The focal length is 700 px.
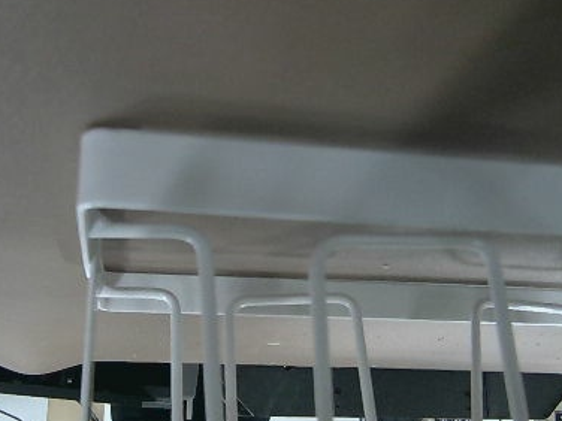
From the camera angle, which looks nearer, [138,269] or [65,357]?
[138,269]

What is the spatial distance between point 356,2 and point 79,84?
4.5 centimetres

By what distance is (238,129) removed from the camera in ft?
0.41

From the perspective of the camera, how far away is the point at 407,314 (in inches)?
10.28

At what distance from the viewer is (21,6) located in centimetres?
8.8

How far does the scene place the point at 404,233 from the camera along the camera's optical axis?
0.512ft

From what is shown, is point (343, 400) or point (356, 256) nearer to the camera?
point (356, 256)

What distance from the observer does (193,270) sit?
0.783 feet

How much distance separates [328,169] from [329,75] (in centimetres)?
2.5

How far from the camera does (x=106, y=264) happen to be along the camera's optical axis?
22.8 centimetres

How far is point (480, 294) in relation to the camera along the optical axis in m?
0.27

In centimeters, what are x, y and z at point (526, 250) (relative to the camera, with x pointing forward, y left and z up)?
(21.5, -7.4, -1.2)

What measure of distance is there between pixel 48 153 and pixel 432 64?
0.07 metres

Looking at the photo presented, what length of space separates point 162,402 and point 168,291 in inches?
18.32

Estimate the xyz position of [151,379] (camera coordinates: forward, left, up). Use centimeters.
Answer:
(64.7, 12.3, -16.1)

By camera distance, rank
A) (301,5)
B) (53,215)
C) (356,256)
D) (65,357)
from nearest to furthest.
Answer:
(301,5)
(53,215)
(356,256)
(65,357)

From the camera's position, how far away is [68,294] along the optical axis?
28.4 centimetres

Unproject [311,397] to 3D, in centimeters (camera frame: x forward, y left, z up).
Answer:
(65.1, -2.9, -17.8)

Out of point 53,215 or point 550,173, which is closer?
point 550,173

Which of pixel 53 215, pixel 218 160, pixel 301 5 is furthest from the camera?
pixel 53 215

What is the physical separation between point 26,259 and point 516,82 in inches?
6.55

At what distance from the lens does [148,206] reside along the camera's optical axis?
0.388ft

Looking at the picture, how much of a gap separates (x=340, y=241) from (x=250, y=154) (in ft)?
0.12
